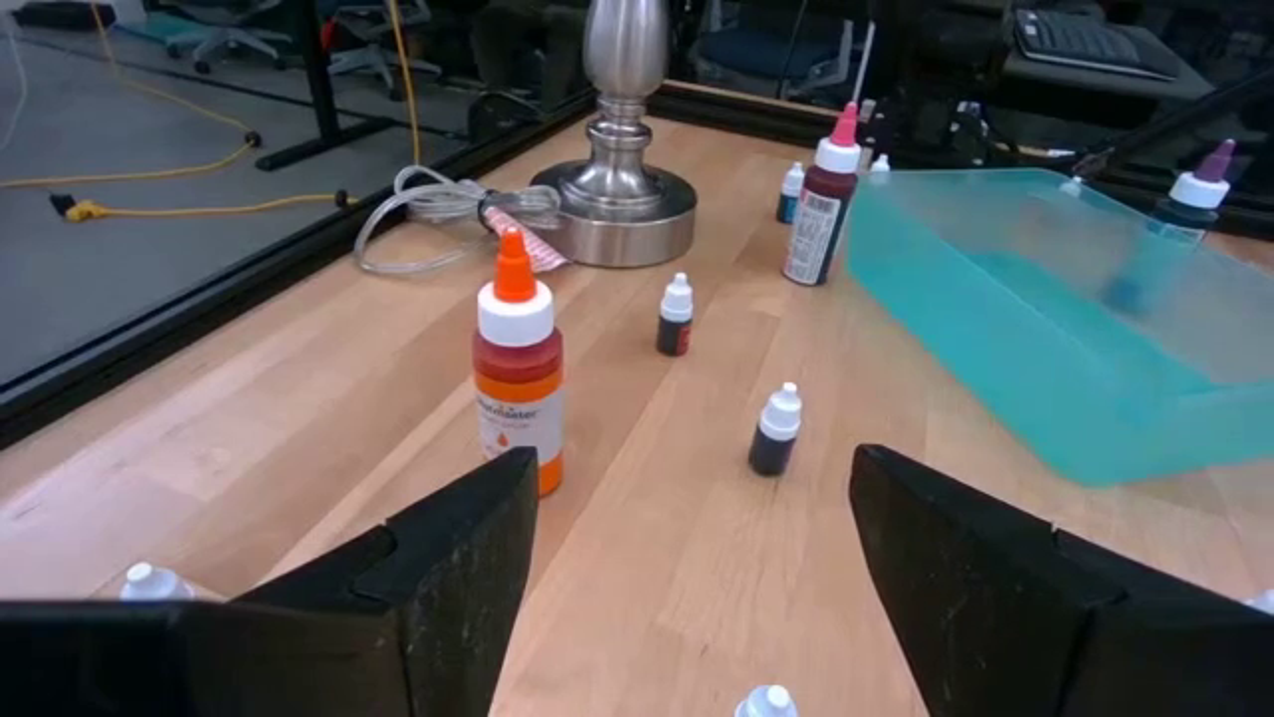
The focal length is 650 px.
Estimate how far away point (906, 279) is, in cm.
42.1
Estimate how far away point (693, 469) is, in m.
0.308
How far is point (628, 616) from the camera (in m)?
0.243
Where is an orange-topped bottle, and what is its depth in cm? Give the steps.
Pixel: (514, 379)
Edge pixels: (472, 364), (562, 361)
Apparent span = sqrt((562 - 472)^2 + (364 - 361)^2) = 90 px
Physical span ≈ 3.3 cm
Distance from the camera = focal length * physical span / apparent span = 650 * 3.3 / 90 = 23.8 cm
